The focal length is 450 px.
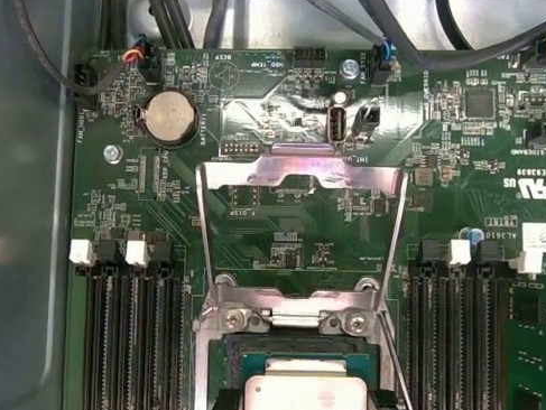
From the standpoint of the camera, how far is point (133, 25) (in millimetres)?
206

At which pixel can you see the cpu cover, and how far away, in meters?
(303, 169), 0.174 meters

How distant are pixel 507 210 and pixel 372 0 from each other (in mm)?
94

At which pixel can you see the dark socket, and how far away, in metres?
(303,347), 0.160 metres

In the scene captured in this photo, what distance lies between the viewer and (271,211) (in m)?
0.175

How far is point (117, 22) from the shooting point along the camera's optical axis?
204 millimetres

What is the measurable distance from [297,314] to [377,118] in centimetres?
8.0

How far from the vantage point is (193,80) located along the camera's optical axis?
18.4 cm

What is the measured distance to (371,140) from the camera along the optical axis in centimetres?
17.8

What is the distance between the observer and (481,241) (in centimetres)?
15.3

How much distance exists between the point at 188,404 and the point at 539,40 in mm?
192

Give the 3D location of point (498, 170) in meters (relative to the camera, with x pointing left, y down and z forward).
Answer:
(-0.088, -0.013, 0.174)

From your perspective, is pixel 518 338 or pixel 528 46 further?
pixel 528 46

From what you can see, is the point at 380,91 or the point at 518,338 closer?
the point at 518,338

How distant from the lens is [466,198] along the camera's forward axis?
0.173 m

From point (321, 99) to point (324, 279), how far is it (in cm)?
7.2

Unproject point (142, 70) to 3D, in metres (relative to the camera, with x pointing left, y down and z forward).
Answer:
(0.049, -0.051, 0.173)

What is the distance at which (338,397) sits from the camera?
0.150m
